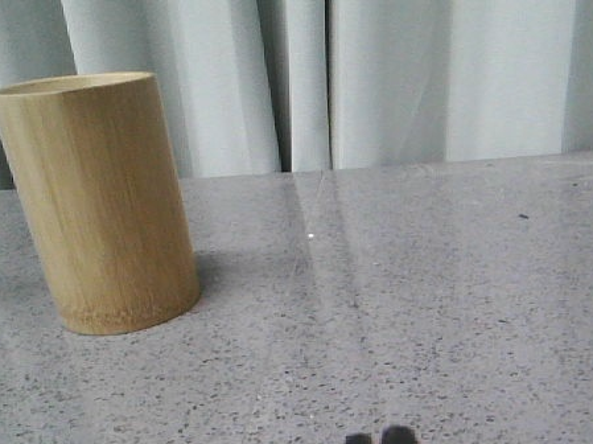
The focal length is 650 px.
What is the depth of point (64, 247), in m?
0.335
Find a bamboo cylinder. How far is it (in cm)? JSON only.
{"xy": [95, 198], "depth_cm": 32.4}
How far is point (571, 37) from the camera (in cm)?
61.4
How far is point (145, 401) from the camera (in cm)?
29.6
